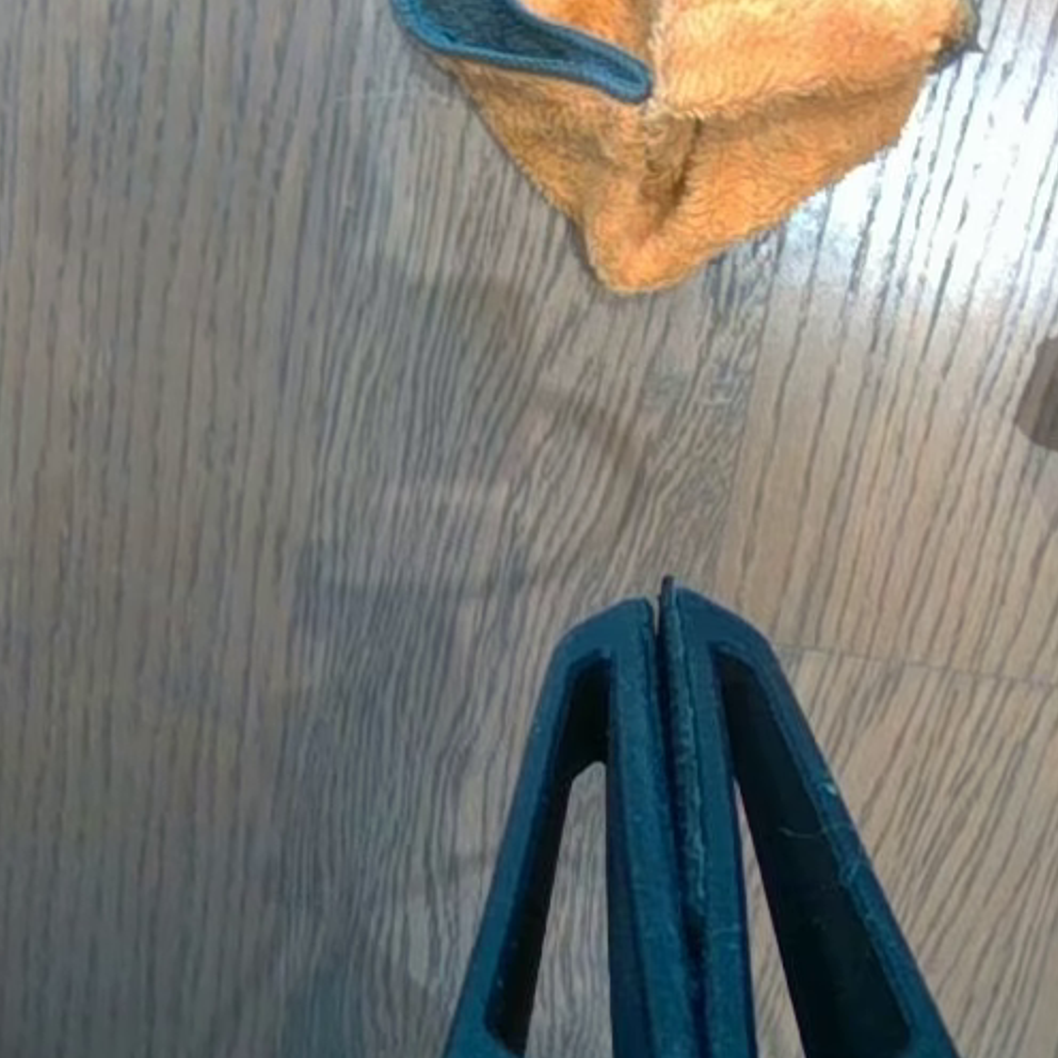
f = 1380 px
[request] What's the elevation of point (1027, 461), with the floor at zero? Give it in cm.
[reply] 0.0 centimeters.
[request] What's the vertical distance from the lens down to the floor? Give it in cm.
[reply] 42.0 centimeters.
